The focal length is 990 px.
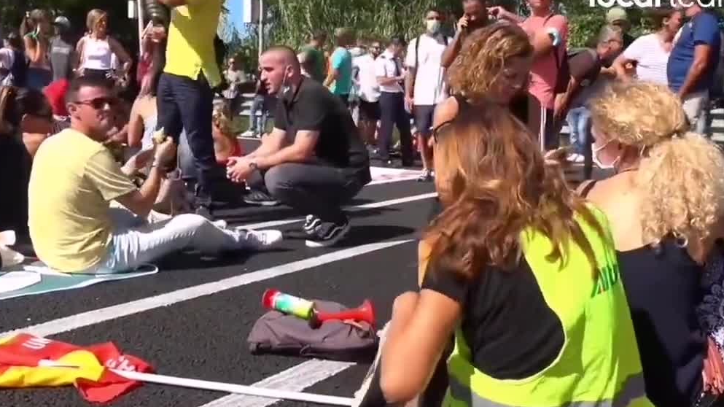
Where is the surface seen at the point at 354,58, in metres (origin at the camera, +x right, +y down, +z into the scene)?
(-0.11, -2.14, 14.54)

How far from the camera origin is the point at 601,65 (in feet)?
27.7

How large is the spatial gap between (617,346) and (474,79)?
6.37ft

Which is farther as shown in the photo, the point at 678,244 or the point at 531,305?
the point at 678,244

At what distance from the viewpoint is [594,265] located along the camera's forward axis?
7.66ft

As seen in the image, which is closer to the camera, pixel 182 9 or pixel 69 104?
pixel 69 104

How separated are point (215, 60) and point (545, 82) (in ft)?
7.72

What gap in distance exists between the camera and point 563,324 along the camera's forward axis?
228 centimetres

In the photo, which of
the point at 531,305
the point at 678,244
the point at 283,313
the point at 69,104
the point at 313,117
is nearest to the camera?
the point at 531,305

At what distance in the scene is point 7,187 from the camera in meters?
6.08

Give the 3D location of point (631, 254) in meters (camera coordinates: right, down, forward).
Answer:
(0.88, 0.17, 3.21)

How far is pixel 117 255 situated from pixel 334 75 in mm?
8102

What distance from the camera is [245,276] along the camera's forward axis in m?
5.66

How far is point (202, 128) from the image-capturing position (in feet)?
22.7

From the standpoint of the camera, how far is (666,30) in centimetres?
932

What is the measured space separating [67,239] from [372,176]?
5930 millimetres

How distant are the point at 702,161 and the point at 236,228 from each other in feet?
13.8

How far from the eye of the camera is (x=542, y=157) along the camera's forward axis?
240cm

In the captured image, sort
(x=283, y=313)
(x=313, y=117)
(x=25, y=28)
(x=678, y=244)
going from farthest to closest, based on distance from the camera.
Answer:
1. (x=25, y=28)
2. (x=313, y=117)
3. (x=283, y=313)
4. (x=678, y=244)

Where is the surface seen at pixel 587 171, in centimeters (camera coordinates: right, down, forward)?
(207, -29, 905)

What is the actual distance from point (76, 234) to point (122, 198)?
32 centimetres

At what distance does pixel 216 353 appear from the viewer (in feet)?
13.8

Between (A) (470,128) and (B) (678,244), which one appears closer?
(A) (470,128)
